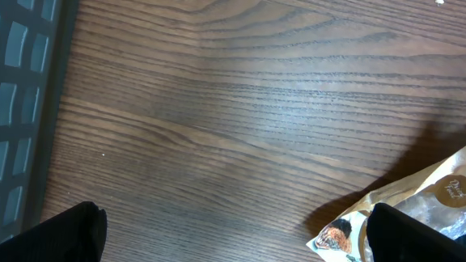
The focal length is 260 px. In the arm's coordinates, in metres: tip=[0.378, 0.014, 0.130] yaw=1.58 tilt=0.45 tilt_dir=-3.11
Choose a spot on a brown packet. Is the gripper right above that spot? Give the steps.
Brown packet: pixel (438, 196)
Going straight down, the gripper lands at: (229, 162)
Gap right in the image ≈ 0.159 m
Gap up in the image ≈ -0.019 m
Image right, in the arm's axes = (cos(yaw), sin(yaw)) = (cos(1.58), sin(1.58)) = (-0.009, 1.000)
Image up, in the arm's axes = (-sin(yaw), cos(yaw)) = (-1.000, -0.009)
Move = gap right × image right + gap up × image up = 0.159 × (-0.009, 1.000) + (-0.019) × (-1.000, -0.009) = (0.018, 0.159) m
New position = tip + move = (0.378, 0.014) + (0.018, 0.159) = (0.396, 0.173) m
Distance to move = √(0.018² + 0.159²) = 0.160 m
Lined up (within 0.02 m)? 0.160 ≥ 0.02, so no
